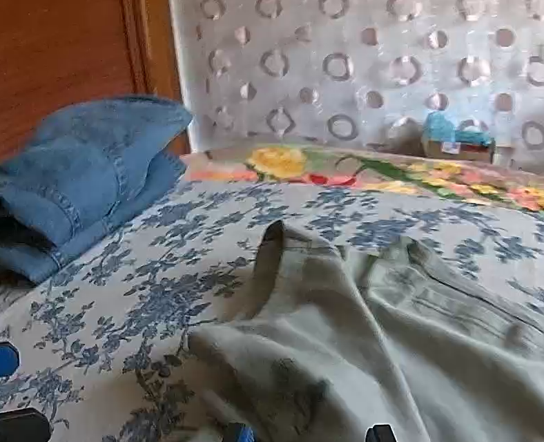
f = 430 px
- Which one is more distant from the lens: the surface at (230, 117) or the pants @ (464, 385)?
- the surface at (230, 117)
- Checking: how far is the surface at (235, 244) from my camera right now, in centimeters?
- roughly 38.9 cm
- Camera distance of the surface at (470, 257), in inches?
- roughly 13.3 in
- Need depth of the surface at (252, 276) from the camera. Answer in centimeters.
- roughly 33.5 cm
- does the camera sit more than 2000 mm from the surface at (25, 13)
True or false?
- false
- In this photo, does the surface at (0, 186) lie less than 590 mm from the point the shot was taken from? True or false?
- true
